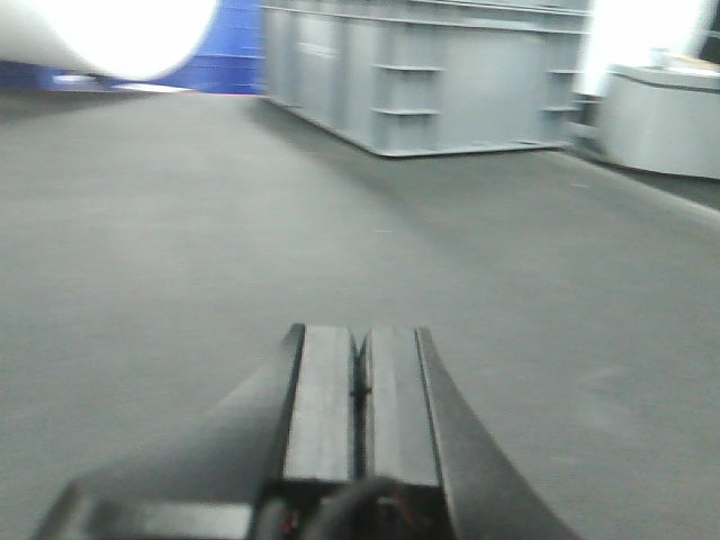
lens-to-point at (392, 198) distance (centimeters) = 64.8
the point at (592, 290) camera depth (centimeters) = 46.9
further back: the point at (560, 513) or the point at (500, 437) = point at (500, 437)
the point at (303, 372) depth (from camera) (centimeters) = 9.1
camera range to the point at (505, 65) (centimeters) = 84.3
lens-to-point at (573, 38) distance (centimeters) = 88.1
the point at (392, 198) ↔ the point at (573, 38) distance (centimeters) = 46.9
